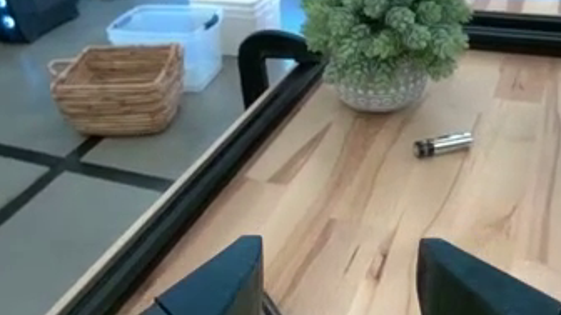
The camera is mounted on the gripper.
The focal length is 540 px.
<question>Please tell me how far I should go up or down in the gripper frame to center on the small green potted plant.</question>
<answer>Jog 1.9 cm up.</answer>
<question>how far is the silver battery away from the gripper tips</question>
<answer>36.6 cm from the fingertips.</answer>
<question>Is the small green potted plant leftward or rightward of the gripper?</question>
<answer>I'm going with right.</answer>
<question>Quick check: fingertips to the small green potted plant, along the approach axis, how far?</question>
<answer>Around 36.6 cm forward.</answer>
